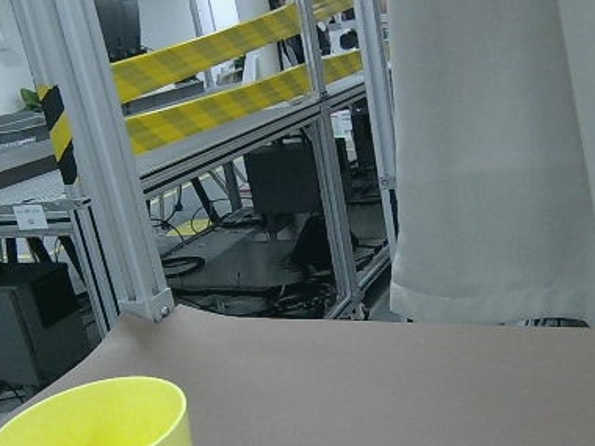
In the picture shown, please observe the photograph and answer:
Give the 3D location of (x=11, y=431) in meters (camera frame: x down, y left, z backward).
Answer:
(0.082, 0.113, -0.283)

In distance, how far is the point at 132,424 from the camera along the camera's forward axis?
30.4 centimetres

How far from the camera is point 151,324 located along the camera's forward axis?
605 millimetres

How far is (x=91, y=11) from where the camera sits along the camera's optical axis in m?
0.58

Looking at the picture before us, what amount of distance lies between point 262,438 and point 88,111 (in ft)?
1.03

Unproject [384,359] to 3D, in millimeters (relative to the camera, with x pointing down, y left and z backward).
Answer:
(86, -55, -454)

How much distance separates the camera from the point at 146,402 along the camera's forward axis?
300 mm

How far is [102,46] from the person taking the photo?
58.9 centimetres

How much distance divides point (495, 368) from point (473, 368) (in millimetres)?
12

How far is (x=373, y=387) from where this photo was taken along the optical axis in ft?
1.37

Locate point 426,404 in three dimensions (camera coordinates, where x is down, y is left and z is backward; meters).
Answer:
(0.098, -0.069, -0.385)

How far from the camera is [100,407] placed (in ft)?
0.99

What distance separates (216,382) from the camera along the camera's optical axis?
468 mm

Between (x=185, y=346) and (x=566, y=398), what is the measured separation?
0.29m

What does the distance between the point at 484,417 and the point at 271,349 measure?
18.3 cm

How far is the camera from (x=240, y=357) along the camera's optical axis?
50.2 centimetres

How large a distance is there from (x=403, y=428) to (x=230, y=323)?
0.24 m
